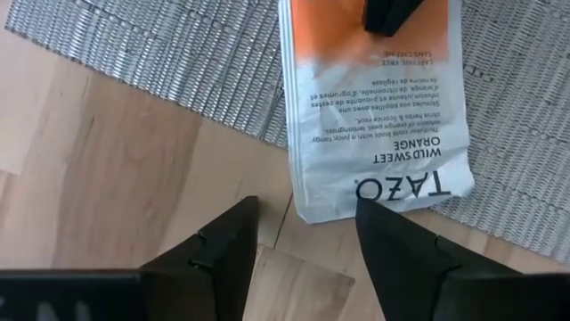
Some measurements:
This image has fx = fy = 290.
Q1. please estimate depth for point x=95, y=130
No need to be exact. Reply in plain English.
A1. It's 10 centimeters away.

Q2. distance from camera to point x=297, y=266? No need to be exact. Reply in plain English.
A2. Roughly 11 centimeters from the viewpoint.

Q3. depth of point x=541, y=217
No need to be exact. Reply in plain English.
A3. 12 centimeters or so.

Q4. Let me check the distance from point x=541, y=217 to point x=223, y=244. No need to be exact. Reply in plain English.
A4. The distance is about 13 centimeters.

